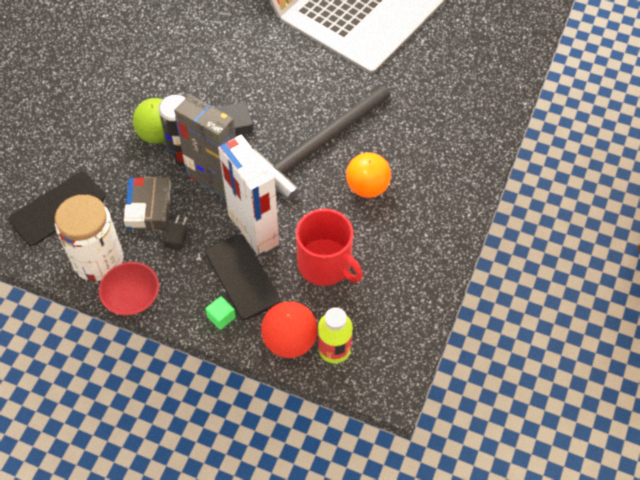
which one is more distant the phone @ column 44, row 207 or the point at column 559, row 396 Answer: the point at column 559, row 396
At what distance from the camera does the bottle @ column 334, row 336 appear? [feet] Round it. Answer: 4 feet
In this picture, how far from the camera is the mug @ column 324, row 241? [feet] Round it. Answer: 5 feet
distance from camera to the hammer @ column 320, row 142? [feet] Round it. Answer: 5 feet
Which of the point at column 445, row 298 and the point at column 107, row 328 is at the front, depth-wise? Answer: the point at column 445, row 298
